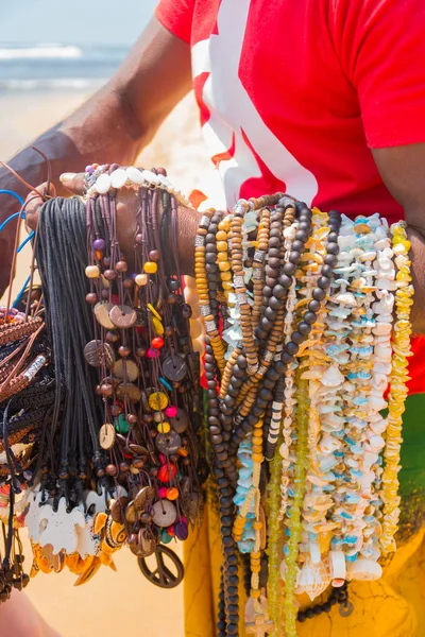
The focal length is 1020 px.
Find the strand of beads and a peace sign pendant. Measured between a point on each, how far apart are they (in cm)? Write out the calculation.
Strand of beads: at (396, 388), depth ≈ 94.7 cm
Peace sign pendant: at (164, 569), depth ≈ 108.7 cm
Gap in the image plane ≈ 30.1 cm
Depth gap = 108.7 - 94.7 = 14.0 cm
Straight-line distance = √(gap in the image plane² + depth gap²) = √(30.1² + 14.0²) = 33.2 cm
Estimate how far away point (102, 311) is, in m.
0.95
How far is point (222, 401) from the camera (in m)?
0.97
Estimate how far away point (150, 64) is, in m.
1.24
